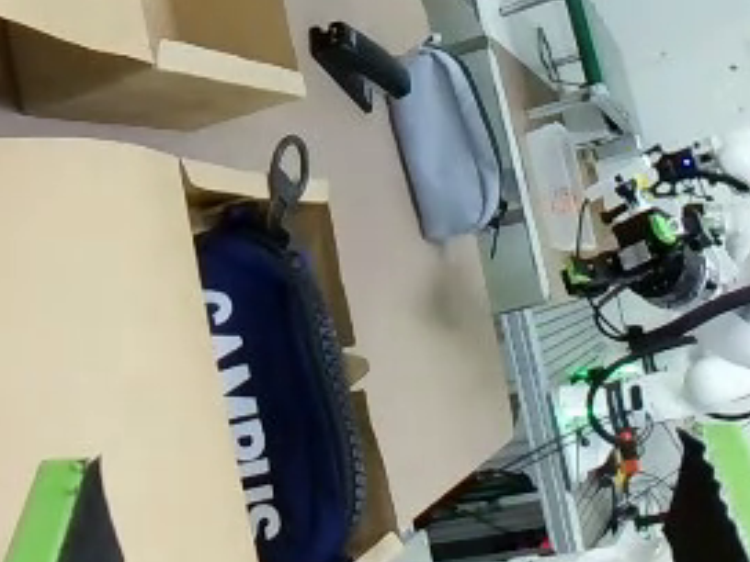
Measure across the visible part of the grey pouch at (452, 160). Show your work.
True span ≈ 22.1 cm
Edge pixels: (422, 49), (472, 232)
Apparent span = √((472 - 422)² + (232 - 49)²) = 190 px
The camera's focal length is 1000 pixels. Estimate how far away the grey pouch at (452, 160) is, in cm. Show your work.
Depth = focal length × true span / apparent span = 1000 × 22.1 / 190 = 116.3 cm
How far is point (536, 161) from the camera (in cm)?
220.7
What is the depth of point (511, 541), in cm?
227.1
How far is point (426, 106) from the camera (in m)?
1.141
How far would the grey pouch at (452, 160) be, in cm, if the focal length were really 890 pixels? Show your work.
Depth = focal length × true span / apparent span = 890 × 22.1 / 190 = 103.5 cm
